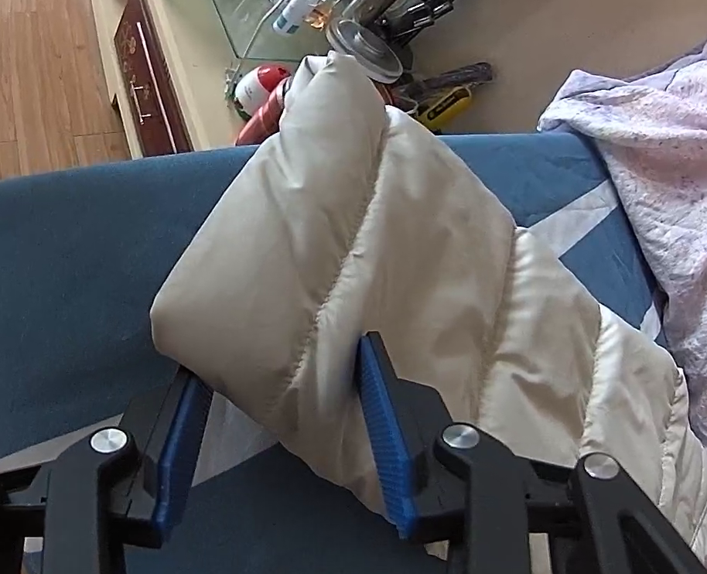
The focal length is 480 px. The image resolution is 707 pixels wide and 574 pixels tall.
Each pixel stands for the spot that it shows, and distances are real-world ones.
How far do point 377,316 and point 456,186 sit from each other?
75 millimetres

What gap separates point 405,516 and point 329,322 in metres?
0.061

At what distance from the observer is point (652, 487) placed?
0.240 metres

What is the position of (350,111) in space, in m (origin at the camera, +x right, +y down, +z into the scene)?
(0.000, -0.056, 0.145)

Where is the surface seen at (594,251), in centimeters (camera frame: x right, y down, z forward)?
(19.6, -2.3, 35.0)

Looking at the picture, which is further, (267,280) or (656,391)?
(656,391)

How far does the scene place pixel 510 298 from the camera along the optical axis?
203mm

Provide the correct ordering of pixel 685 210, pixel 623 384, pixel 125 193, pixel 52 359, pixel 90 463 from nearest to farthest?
1. pixel 90 463
2. pixel 52 359
3. pixel 125 193
4. pixel 623 384
5. pixel 685 210

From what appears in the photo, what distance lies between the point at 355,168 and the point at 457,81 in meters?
0.665

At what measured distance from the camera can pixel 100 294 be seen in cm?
12.5

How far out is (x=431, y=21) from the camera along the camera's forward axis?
713mm

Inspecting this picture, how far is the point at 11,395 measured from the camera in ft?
0.331

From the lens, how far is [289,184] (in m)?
0.124

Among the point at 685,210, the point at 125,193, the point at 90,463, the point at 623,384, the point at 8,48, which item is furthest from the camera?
the point at 8,48

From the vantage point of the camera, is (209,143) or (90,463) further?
(209,143)

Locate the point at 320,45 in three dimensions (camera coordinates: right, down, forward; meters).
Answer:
(-0.041, -0.350, 0.627)

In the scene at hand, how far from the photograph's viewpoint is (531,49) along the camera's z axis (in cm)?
64.0

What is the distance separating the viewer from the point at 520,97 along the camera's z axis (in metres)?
0.683

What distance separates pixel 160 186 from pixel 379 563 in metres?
0.156

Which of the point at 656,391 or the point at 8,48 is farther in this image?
the point at 8,48

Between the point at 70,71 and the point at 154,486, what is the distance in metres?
0.988

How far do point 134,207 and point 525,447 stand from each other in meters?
0.177

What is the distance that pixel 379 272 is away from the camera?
0.137m
